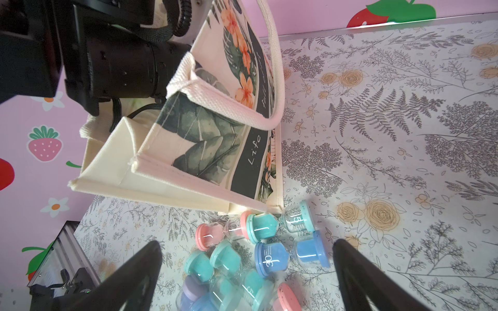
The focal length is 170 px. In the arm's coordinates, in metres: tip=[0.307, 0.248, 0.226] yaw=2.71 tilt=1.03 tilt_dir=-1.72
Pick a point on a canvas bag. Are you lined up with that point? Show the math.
Canvas bag: pixel (215, 140)
Going straight down, the gripper lands at: (302, 255)
Error right in the image ≈ -0.044 m
Error up in the image ≈ 0.092 m
Image right, in the arm's axes = (cos(yaw), sin(yaw)) = (cos(2.71), sin(2.71)) = (-0.908, 0.418)
Image up, in the arm's axes = (-sin(yaw), cos(yaw)) = (-0.418, -0.908)
Move = error right × image right + error up × image up = -0.044 × (-0.908, 0.418) + 0.092 × (-0.418, -0.908) = (0.001, -0.102) m
Goal = tip + move = (0.307, 0.248) + (0.001, -0.102) = (0.308, 0.146) m
Length of the move = √(0.001² + (-0.102)²) = 0.102 m
Lined up (within 0.02 m)? 0.102 ≥ 0.02, so no
